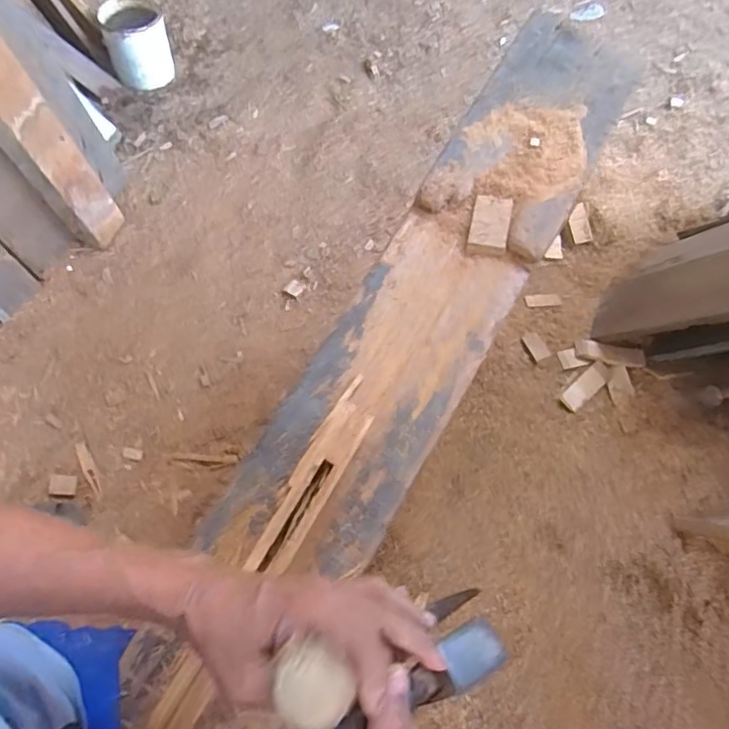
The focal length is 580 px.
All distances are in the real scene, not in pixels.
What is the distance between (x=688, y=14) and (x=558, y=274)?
1097 mm

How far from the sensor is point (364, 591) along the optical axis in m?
0.389

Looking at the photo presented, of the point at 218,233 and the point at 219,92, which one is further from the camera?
the point at 219,92

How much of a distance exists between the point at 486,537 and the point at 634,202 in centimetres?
109.5

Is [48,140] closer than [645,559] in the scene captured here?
No

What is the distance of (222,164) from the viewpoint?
1.641 meters

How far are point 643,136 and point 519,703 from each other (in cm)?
158.7

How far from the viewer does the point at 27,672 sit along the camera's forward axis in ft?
1.569

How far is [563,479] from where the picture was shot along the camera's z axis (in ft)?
3.841

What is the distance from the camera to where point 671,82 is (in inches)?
71.69

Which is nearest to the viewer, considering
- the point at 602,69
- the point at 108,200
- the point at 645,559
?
the point at 602,69

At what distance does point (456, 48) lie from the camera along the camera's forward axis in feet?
6.113

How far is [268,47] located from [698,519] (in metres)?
1.798

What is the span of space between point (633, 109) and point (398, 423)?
158.5cm

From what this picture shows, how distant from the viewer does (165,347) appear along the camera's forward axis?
1406 mm

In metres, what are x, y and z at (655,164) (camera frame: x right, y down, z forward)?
(0.839, -0.578, 1.721)

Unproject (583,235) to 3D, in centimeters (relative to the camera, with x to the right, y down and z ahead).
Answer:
(58.8, -34.5, 158.9)

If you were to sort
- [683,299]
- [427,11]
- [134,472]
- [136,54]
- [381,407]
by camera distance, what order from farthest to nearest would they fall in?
1. [427,11]
2. [136,54]
3. [134,472]
4. [683,299]
5. [381,407]

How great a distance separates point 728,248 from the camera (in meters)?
1.206

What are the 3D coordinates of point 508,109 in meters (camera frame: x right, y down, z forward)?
(0.195, -0.347, 0.807)

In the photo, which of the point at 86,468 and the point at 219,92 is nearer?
the point at 86,468

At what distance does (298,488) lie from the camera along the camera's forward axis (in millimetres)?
570

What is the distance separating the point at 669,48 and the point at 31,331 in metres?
2.027
